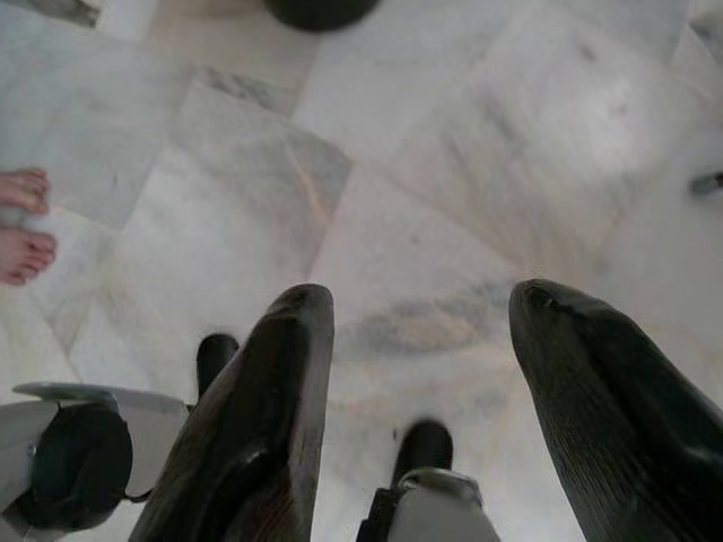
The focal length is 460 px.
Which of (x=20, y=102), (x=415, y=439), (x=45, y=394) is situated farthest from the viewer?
(x=20, y=102)

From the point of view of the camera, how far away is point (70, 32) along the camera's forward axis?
876mm

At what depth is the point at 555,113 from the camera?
2.325 feet

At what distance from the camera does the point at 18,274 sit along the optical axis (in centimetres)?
76.2

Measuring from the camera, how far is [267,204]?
0.74 m

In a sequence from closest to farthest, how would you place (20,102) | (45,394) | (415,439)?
(45,394)
(415,439)
(20,102)

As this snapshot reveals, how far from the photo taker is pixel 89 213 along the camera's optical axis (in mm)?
790

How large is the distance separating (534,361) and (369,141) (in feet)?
2.25

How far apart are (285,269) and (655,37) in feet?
2.24

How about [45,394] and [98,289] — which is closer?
[45,394]

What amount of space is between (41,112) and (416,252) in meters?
0.74

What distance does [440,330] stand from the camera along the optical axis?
0.68m

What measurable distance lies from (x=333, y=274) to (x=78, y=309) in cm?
43.4

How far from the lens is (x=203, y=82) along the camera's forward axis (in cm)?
79.8

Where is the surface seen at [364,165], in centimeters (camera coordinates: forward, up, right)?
(73.1, 16.1, 0.8)

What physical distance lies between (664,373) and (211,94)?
0.85 m

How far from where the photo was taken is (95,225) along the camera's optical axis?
30.89 inches

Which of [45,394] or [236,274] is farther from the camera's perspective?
[236,274]

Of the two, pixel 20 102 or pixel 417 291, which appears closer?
pixel 417 291

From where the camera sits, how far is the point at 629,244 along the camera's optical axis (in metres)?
0.67

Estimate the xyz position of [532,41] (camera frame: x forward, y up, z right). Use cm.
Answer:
(72.7, 35.9, 27.7)

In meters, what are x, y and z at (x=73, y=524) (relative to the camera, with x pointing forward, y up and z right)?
(0.314, -0.176, -0.194)

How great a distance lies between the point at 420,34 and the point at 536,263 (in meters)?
0.41
